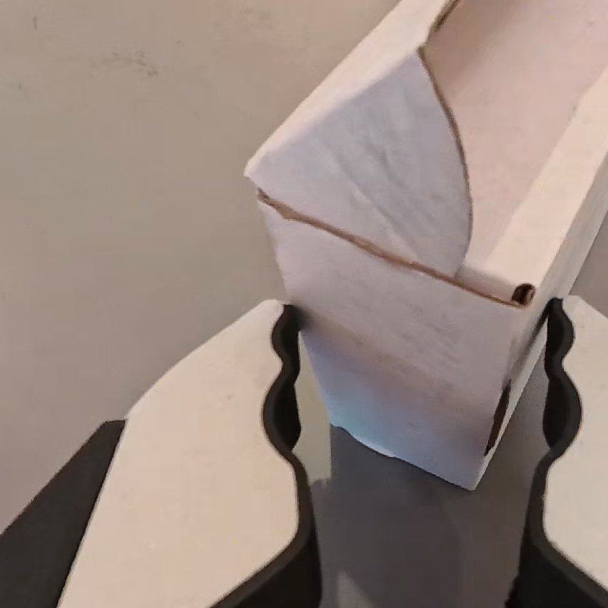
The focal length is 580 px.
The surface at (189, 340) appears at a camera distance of 21.7 centimeters.
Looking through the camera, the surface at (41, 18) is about 33.5 centimeters away.
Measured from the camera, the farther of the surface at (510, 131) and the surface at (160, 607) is the surface at (510, 131).
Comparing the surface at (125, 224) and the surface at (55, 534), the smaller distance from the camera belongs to the surface at (55, 534).
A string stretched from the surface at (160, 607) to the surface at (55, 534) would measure 1.9 centimeters.
